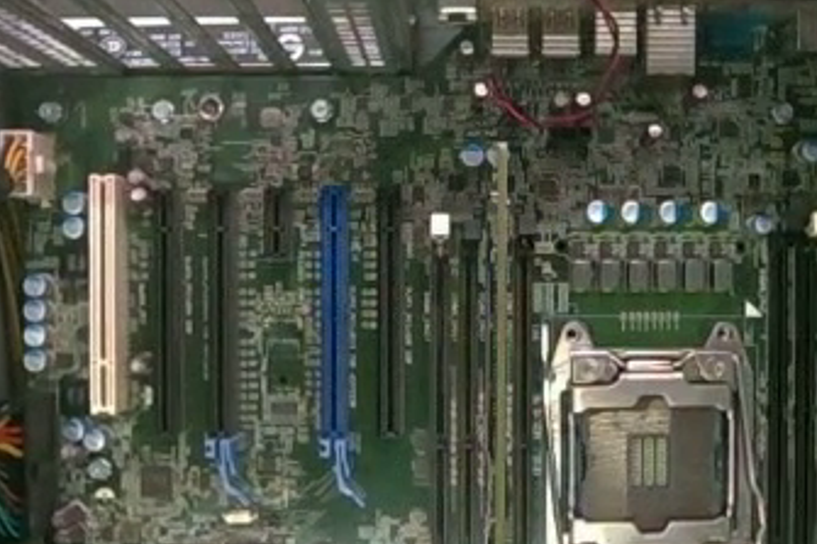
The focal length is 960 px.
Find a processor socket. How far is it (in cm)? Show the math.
Pixel: (652, 454)
Edge pixels: (547, 458), (754, 458)
Span in the image = 754 − 547 = 207 px
True span ≈ 7.6 cm
Distance = focal length × true span ÷ span in the image = 960 × 7.6 ÷ 207 = 35.2 cm
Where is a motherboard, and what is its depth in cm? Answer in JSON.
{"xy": [401, 357], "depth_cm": 35.2}
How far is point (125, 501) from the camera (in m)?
0.353
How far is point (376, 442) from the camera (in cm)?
35.4
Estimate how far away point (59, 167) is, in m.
0.351
